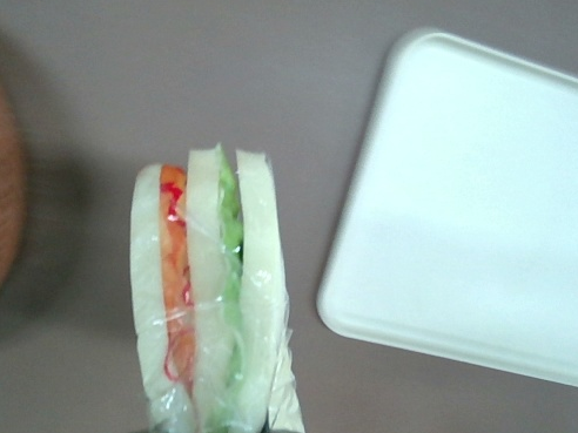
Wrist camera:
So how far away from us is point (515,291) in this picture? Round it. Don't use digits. forty-one centimetres
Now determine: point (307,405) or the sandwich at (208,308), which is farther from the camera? point (307,405)
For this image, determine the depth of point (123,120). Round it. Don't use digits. thirty-six centimetres
